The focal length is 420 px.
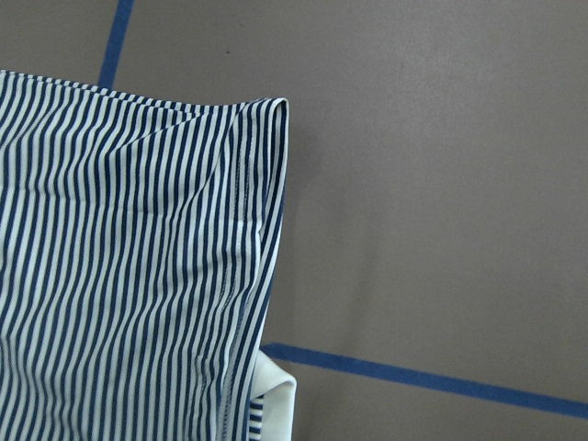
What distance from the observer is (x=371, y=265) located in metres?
0.27

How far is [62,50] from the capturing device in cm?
27.4

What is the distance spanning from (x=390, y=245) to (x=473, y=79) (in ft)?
0.42

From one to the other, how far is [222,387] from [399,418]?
0.11 m

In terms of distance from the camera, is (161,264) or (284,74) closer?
(161,264)

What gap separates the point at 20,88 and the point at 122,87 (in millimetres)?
62

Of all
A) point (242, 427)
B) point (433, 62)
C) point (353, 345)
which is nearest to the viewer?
point (242, 427)

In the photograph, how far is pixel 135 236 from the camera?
261mm

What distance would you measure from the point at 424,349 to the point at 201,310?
0.463ft

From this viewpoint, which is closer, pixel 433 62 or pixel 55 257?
pixel 55 257

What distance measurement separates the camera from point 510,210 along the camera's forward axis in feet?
0.93

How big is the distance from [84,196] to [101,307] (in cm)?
6.8

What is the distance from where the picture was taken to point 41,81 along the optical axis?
26.9 centimetres

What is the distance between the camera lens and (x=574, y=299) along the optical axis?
0.913 ft

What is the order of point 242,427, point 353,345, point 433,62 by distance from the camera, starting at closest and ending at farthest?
point 242,427 < point 353,345 < point 433,62

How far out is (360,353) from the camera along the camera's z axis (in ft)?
0.87

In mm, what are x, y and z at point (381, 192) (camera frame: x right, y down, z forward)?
(57, -17, 278)

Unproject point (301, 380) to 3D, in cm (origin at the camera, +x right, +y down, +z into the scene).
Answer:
(0.4, 10.0, 26.3)

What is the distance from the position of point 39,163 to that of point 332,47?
0.657 feet

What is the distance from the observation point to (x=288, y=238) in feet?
0.89

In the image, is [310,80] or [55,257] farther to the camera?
[310,80]

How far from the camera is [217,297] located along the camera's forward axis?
25.7cm

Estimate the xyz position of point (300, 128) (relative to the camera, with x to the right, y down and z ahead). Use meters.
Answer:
(0.004, -0.060, 0.279)
